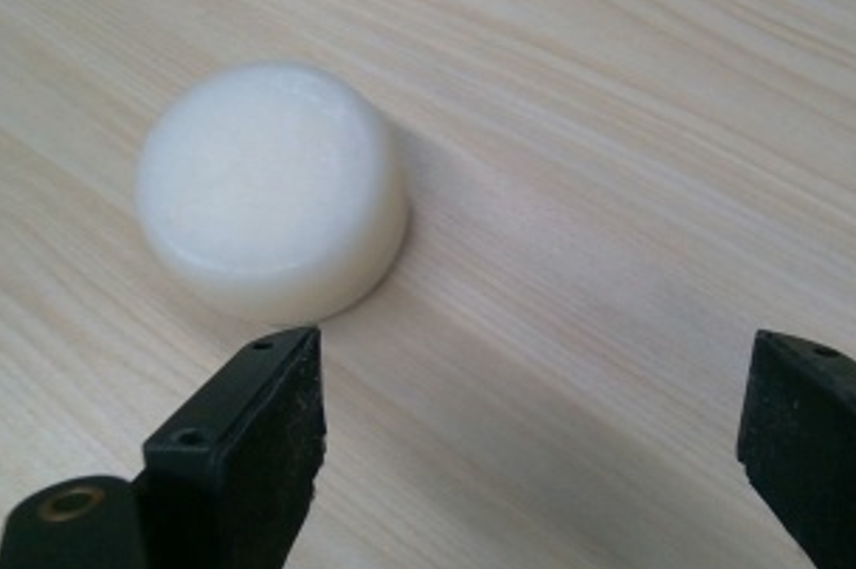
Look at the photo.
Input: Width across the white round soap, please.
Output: 67 mm
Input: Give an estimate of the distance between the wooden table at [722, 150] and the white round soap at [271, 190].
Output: 127 mm
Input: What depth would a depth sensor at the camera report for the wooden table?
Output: 179 mm
